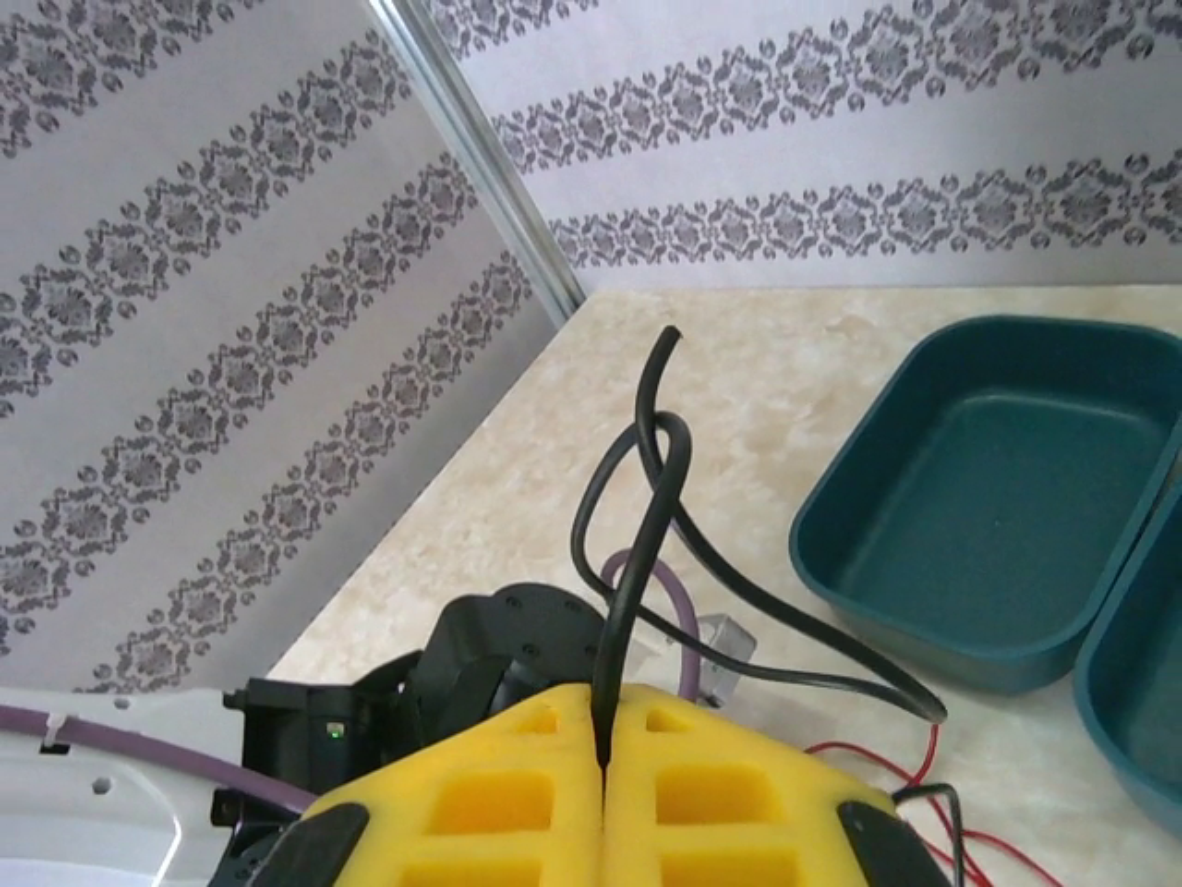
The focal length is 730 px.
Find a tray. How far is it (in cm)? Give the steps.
Position in the image: (970, 525)
Opposite edges: (868, 411), (1132, 545)
Size in pixels = √((1132 - 868)² + (545 - 411)²) = 296 px
Actual size ≈ 17.0 cm
Distance = focal length · actual size / size in pixels = 730 · 17.0 / 296 = 41.9 cm
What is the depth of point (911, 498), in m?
0.497
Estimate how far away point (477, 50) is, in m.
0.734
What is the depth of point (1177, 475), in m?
0.366
